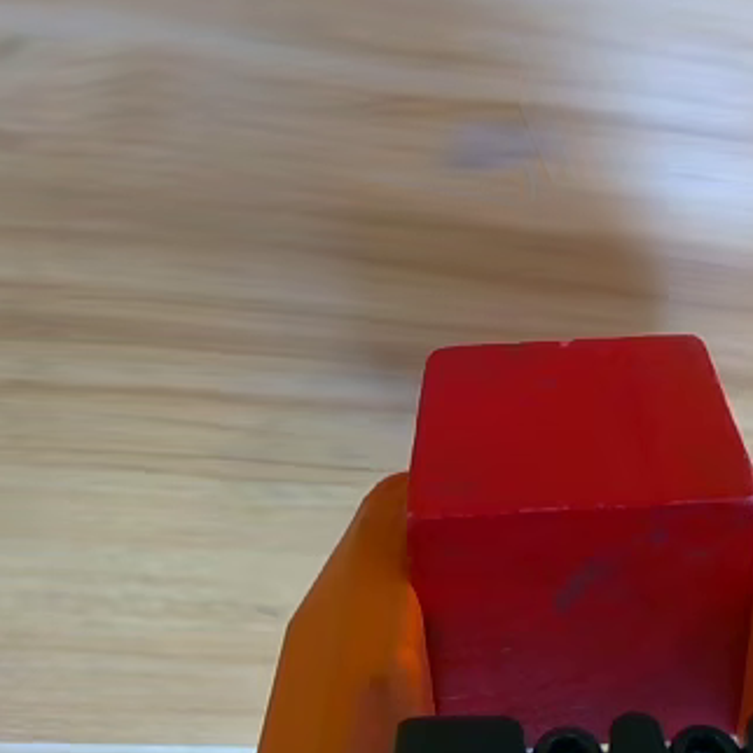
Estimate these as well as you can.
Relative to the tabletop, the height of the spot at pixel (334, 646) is 72 mm.
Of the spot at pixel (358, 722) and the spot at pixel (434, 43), the spot at pixel (434, 43) is lower.
